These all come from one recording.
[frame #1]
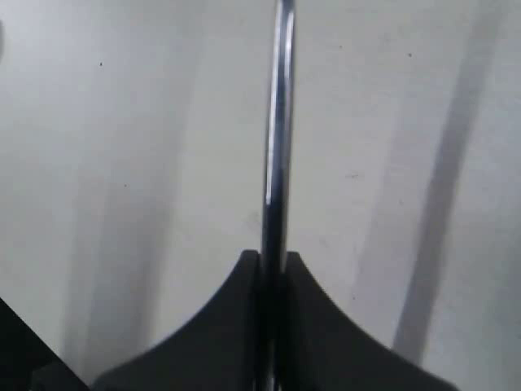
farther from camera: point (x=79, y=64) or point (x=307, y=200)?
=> Point (x=79, y=64) is further away.
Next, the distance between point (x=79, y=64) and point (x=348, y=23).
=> I'd say 0.23 m.
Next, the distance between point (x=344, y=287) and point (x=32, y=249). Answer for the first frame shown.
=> They're about 0.30 m apart.
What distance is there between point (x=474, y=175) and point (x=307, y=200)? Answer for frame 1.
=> Estimated: 0.07 m.
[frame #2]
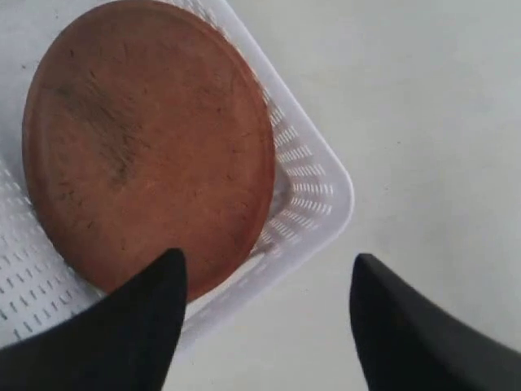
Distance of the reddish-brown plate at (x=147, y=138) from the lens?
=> Close to 0.20 m.
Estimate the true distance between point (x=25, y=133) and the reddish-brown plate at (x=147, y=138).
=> Estimated: 0.07 m.
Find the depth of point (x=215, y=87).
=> 0.19 m or so.
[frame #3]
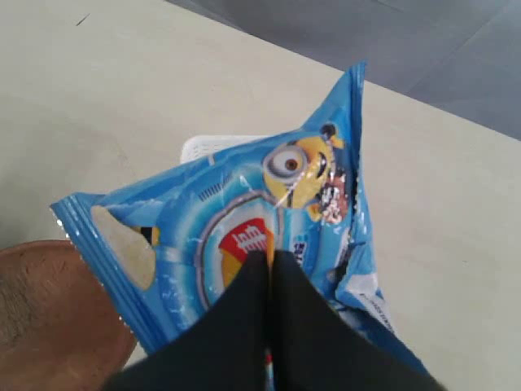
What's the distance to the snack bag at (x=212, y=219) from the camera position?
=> Depth: 0.14 m.
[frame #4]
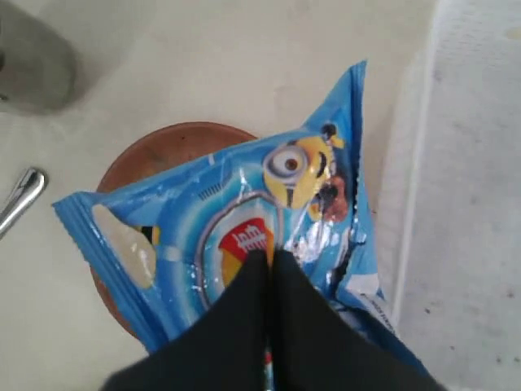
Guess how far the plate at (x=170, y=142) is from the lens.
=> That's 0.26 m.
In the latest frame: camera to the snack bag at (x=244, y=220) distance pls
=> Depth: 0.14 m.
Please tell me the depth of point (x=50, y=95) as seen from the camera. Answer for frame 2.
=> It's about 0.21 m away.
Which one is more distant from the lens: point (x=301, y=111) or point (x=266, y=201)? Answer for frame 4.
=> The more distant is point (x=301, y=111).
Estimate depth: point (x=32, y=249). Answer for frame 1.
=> Roughly 0.37 m.
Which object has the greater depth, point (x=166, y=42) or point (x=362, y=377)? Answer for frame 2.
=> Point (x=362, y=377) is further away.
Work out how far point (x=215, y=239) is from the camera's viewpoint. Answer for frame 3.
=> I'd estimate 0.14 m.
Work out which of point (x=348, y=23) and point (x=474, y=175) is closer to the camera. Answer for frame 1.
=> The nearer one is point (x=474, y=175).
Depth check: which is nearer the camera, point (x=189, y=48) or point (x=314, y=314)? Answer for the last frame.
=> Pretty sure it's point (x=314, y=314).
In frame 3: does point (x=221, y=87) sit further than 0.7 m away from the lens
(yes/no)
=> No.
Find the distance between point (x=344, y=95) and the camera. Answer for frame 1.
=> 0.18 m from the camera.
